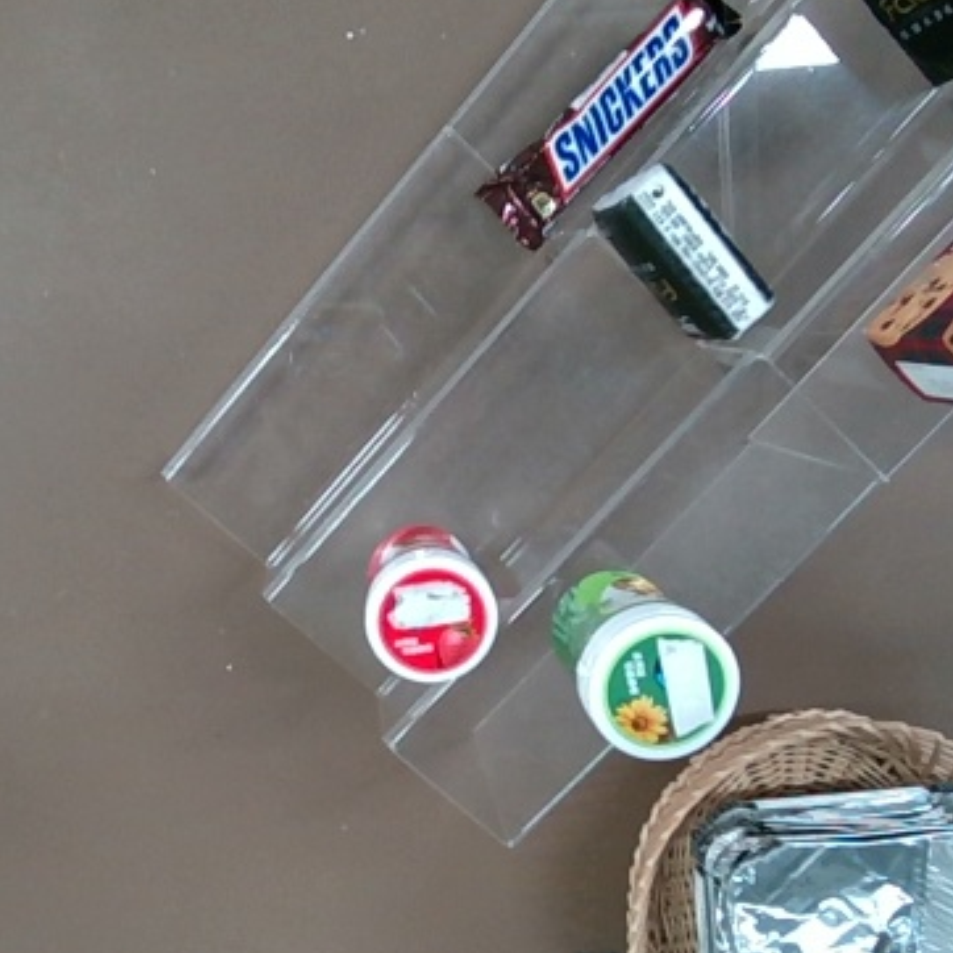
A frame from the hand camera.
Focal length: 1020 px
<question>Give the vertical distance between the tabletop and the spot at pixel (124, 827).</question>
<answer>0.0 cm</answer>
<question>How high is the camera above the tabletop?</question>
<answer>57.8 cm</answer>
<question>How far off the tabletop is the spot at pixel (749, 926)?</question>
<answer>6.5 cm</answer>
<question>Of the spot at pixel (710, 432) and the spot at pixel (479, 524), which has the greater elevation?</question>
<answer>The spot at pixel (710, 432)</answer>
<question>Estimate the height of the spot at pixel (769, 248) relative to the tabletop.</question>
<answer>3.9 cm</answer>
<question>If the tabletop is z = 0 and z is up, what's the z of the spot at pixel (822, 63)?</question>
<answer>5.0 cm</answer>
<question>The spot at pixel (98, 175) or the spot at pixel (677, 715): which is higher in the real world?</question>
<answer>The spot at pixel (677, 715)</answer>
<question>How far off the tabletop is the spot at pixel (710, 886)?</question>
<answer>8.0 cm</answer>
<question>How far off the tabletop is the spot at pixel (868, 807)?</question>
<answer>7.0 cm</answer>
